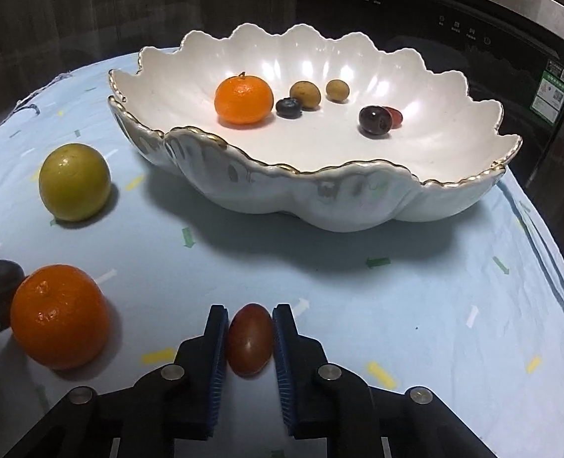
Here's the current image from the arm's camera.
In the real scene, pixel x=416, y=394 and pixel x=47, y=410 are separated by 5.5 inches, point to point.
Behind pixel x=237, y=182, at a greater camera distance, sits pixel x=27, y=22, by 7.4 inches.
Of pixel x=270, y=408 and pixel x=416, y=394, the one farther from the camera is pixel x=270, y=408.
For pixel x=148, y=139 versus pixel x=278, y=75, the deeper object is pixel x=278, y=75.
